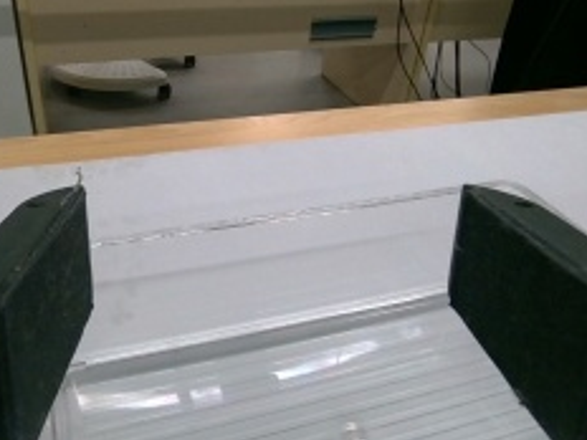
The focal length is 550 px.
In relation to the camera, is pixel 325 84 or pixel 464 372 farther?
pixel 325 84

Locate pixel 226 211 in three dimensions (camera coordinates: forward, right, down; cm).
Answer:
(39.9, -5.0, -0.7)

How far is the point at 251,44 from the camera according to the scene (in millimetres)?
1511

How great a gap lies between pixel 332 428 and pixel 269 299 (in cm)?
8.8

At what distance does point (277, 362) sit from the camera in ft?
0.966

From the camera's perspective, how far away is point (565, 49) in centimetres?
139.9

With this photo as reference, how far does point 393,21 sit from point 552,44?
428mm

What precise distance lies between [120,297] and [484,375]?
7.99 inches

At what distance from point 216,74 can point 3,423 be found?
84.69 inches

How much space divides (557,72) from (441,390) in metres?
1.350

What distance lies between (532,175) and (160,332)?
1.149 feet

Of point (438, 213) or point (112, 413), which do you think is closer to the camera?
point (112, 413)

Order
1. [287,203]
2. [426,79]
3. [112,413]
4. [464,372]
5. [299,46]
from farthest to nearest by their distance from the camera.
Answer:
[426,79], [299,46], [287,203], [464,372], [112,413]

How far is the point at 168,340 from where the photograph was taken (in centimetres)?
29.6

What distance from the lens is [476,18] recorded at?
5.654 feet

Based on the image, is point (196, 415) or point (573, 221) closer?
point (196, 415)

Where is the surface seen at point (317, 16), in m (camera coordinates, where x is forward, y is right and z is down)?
(1.531, 0.064, -0.571)

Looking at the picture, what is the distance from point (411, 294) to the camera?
0.352m

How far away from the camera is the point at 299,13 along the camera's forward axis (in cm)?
150.7

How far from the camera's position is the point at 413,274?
36.8cm

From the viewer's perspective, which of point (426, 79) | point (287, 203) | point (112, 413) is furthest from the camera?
point (426, 79)

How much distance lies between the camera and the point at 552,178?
19.52 inches

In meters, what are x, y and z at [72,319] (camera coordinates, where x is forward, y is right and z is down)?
(0.086, -0.036, 0.016)
